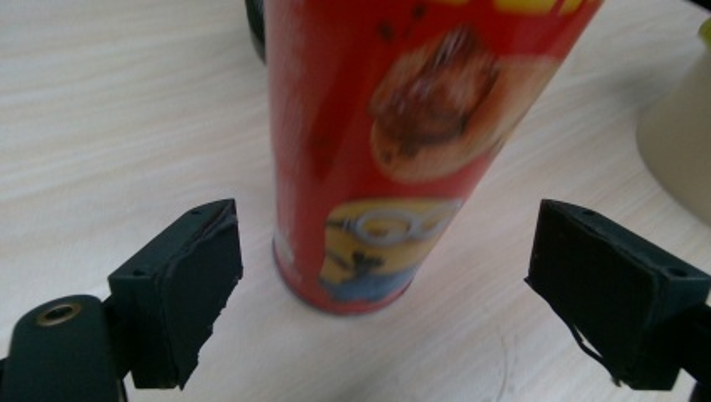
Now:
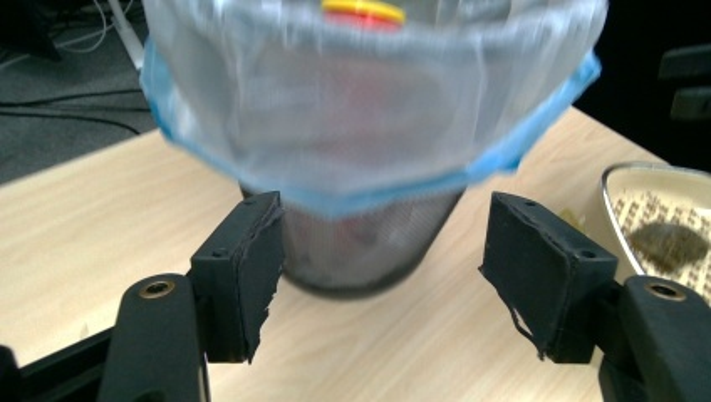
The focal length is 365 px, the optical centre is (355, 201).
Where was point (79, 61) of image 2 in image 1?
out of view
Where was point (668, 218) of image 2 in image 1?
out of view
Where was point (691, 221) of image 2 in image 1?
out of view
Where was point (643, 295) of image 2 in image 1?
on the gripper
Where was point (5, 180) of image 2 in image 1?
out of view
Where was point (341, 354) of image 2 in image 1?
hidden
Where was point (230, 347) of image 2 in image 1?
on the gripper
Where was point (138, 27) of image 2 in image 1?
out of view
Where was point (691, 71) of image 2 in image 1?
out of view
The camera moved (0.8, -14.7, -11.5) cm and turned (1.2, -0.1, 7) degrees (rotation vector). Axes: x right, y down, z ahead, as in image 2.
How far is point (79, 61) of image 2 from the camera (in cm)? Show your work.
Same point in image 1: out of view, so can't triangulate
Depth by eye: about 156.7 cm
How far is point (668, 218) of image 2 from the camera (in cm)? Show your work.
Same point in image 1: out of view, so can't triangulate
Depth by eye: about 30.9 cm
